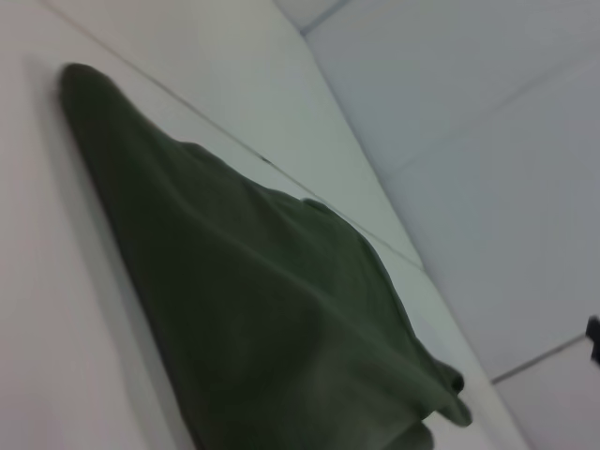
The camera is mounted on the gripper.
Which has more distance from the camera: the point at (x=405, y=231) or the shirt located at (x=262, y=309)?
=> the point at (x=405, y=231)
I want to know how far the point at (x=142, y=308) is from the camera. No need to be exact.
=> 25 cm
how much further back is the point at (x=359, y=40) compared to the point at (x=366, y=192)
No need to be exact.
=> 25 cm
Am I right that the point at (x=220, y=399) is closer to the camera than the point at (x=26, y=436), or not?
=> no
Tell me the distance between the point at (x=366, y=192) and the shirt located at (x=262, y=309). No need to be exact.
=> 59 cm
